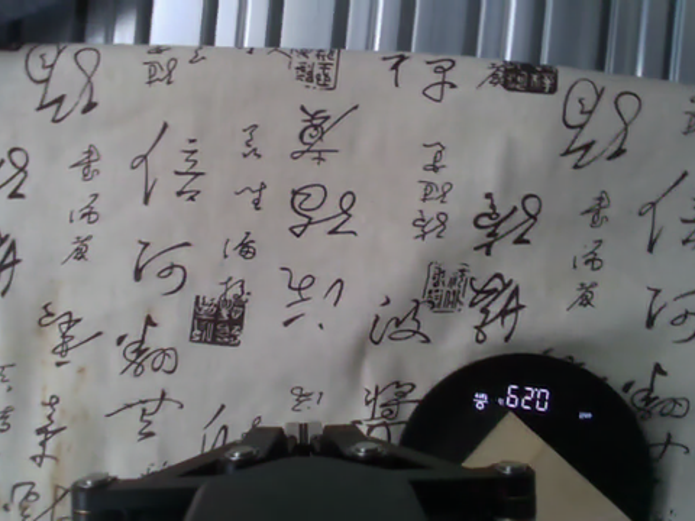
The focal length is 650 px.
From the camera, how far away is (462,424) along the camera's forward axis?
376mm

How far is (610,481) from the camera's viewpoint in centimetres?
37.9

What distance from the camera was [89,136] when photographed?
38.3 centimetres

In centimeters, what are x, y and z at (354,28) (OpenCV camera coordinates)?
(0.4, -14.0, 39.5)

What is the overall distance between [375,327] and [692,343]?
18.3 centimetres

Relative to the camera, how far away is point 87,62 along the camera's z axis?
1.222ft

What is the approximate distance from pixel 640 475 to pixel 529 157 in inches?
7.47

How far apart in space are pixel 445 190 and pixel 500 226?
3.8 cm

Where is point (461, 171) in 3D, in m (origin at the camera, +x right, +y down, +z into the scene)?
(0.065, -0.051, 0.381)

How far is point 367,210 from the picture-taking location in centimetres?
38.6

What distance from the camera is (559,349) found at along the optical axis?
395mm

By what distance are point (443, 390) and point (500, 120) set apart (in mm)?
157

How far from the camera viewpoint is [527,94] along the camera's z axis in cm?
37.5

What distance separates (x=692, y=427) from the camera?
15.65 inches

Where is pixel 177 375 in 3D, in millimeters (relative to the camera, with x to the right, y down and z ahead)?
(-102, 69, 390)

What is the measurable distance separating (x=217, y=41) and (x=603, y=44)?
9.15 inches

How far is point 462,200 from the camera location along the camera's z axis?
38.0 centimetres

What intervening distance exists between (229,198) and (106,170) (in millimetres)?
76
